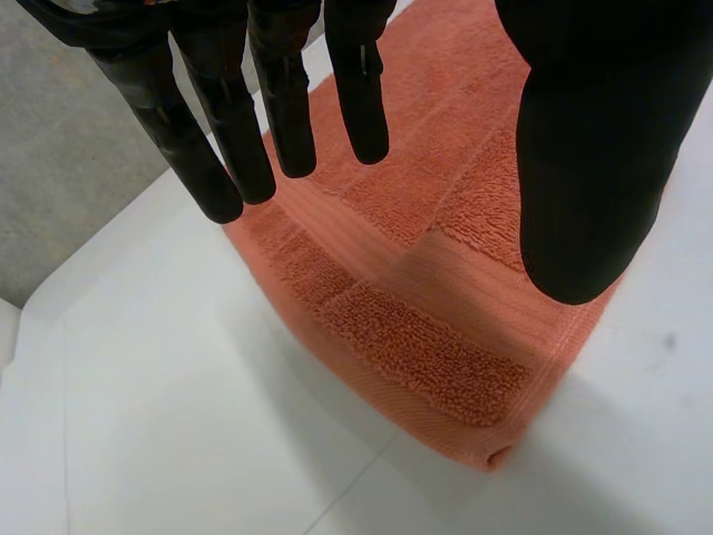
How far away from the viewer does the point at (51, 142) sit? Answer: The distance from the camera to the point at (51, 142) is 50.8 cm.
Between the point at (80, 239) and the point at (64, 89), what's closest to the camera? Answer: Of the point at (80, 239) and the point at (64, 89), the lower depth value goes to the point at (64, 89).
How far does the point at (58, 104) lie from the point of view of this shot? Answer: From the lens, the point at (58, 104) is about 49.5 cm away.
